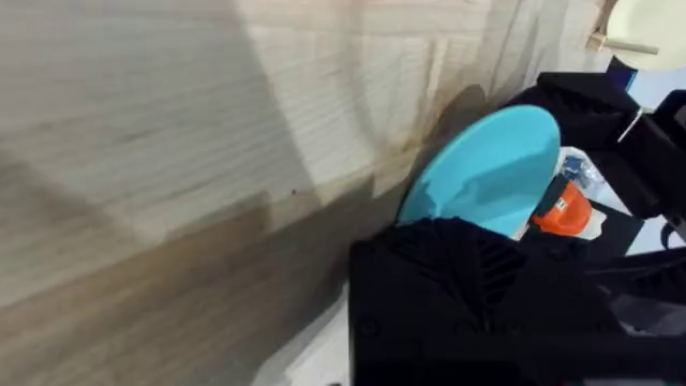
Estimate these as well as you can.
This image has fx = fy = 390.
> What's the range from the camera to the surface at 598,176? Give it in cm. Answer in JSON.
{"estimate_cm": 230.3}
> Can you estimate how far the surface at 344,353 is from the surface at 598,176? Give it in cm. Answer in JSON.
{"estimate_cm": 259.3}
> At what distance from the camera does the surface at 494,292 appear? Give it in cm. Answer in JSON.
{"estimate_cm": 14.5}
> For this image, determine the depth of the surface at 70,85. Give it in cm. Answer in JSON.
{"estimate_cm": 5.9}
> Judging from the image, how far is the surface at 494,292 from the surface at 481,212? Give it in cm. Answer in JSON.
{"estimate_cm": 7.3}
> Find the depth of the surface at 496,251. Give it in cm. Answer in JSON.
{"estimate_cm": 16.6}
